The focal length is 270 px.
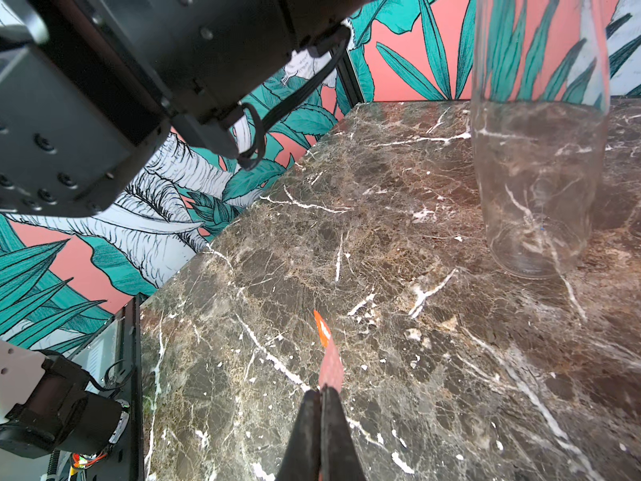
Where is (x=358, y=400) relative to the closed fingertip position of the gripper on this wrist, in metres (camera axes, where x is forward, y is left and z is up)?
(0.163, -0.037, -0.091)

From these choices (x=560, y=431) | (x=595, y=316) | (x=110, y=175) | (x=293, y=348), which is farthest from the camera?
(x=293, y=348)

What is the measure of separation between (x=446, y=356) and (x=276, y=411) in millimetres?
183

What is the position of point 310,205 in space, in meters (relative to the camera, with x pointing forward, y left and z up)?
(0.515, 0.020, 0.061)

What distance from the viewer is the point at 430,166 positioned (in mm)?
422

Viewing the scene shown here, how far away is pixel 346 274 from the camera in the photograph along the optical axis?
0.364 m

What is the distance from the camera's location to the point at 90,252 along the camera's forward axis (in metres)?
0.544

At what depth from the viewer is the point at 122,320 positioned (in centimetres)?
57.2

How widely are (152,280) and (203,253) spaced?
0.495 feet

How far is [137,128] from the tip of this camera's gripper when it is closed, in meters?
0.116

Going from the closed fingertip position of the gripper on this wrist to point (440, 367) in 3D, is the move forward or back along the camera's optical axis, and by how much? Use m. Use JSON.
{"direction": "forward", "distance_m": 0.148}

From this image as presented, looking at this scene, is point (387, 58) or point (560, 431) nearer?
point (560, 431)

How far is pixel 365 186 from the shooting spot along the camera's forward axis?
1.538 ft

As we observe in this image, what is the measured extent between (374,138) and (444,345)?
0.421 meters

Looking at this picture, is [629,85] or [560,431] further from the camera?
[629,85]

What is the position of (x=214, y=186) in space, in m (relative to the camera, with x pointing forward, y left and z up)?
(0.637, 0.251, 0.118)

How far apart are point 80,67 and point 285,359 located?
0.994 feet

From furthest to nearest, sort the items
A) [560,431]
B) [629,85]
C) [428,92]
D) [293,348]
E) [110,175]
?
[428,92]
[629,85]
[293,348]
[560,431]
[110,175]

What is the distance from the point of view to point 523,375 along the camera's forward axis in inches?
8.39

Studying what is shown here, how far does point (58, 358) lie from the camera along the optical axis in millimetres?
319

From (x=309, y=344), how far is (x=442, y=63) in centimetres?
53.5

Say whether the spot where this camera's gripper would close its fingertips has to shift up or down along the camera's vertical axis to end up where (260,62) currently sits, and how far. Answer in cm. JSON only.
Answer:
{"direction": "up", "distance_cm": 11.3}

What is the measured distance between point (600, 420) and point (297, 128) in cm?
69.5

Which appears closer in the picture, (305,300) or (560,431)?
(560,431)

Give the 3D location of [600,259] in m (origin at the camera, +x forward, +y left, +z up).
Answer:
(0.239, -0.245, -0.015)

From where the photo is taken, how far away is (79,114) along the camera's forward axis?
0.089 meters

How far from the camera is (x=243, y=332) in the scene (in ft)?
1.261
